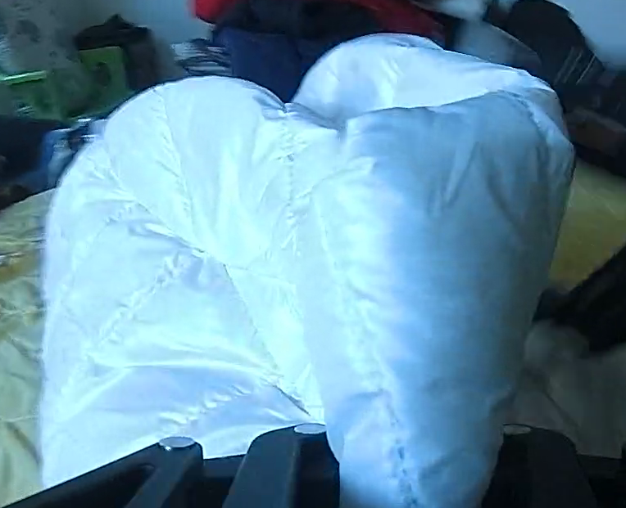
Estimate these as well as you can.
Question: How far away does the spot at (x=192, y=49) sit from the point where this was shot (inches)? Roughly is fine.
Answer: It's roughly 66 inches from the lens.

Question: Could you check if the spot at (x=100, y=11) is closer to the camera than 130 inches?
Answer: yes

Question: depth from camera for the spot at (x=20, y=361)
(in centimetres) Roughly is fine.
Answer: The depth is 42 centimetres.

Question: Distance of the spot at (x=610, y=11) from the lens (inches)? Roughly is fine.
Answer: 73 inches from the camera.

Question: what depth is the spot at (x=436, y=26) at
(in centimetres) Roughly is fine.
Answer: Its depth is about 171 centimetres.

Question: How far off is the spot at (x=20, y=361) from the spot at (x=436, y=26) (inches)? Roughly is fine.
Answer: About 63 inches apart.

